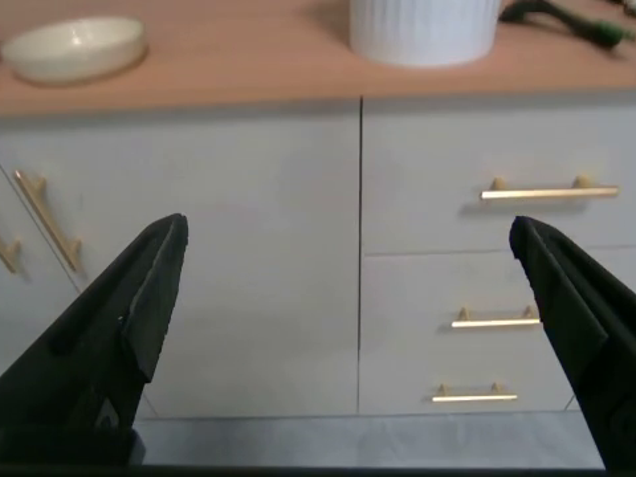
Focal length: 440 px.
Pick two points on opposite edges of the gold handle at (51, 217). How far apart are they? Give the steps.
True size: about 12.2 cm
Edge pixels: (30, 179), (81, 268)
Apparent size = sqrt((81 - 30)^2 + (268 - 179)^2) = 103 px
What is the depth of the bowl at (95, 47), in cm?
38.5
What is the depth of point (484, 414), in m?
0.866
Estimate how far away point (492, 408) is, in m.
0.827
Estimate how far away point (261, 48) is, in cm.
45.1
